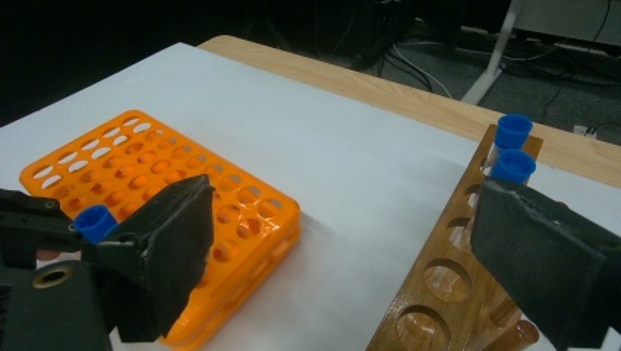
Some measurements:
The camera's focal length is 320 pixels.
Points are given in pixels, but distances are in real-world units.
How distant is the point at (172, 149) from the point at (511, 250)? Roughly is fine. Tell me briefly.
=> roughly 28 cm
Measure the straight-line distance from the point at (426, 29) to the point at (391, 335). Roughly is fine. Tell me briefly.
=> About 216 cm apart.
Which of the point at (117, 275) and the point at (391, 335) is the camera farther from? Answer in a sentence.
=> The point at (391, 335) is the farther one.
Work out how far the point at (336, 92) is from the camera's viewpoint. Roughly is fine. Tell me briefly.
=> Somewhere near 47 cm.
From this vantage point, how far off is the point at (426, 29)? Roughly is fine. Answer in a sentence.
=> It's 194 cm away.
